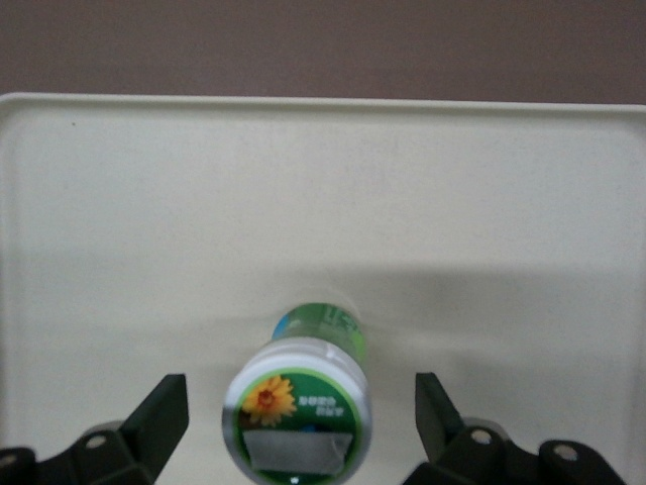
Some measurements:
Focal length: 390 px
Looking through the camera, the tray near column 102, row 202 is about 221 mm away.
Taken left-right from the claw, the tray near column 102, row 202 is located 120 mm to the left.
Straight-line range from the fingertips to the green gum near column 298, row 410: 19 mm.
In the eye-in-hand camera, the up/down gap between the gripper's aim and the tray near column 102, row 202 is 67 mm up.
